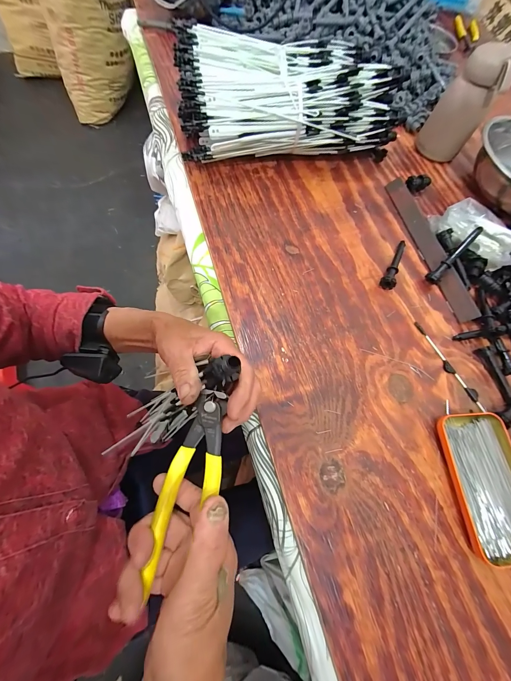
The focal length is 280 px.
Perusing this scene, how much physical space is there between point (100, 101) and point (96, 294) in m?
2.055

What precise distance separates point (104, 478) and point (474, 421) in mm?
467

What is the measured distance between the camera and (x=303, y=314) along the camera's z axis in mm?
375

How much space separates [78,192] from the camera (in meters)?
1.467

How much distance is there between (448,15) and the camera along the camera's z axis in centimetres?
85.9

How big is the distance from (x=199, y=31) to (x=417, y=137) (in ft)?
1.418

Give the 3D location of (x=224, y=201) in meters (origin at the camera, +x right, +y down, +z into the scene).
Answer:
(-0.050, -0.222, 0.442)

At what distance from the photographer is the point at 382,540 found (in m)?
0.284

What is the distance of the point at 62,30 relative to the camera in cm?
142.3

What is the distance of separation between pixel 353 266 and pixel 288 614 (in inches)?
32.67

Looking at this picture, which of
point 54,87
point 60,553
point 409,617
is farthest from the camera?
point 54,87

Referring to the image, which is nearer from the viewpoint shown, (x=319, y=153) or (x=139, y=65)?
(x=319, y=153)

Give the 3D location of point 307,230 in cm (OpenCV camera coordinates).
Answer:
(8.1, -17.4, 43.6)

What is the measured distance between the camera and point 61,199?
4.708 ft

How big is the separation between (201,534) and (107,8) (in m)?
2.290

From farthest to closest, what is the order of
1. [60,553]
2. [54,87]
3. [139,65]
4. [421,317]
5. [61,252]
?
1. [54,87]
2. [61,252]
3. [139,65]
4. [421,317]
5. [60,553]

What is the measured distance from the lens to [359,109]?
1.338 ft

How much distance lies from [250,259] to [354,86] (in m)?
0.293

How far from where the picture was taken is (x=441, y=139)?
1.659 feet

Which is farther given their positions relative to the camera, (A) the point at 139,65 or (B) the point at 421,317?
(A) the point at 139,65

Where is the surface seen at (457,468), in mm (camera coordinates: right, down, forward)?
(224, 142, 307)

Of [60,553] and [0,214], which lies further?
[0,214]

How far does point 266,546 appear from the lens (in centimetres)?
46.9
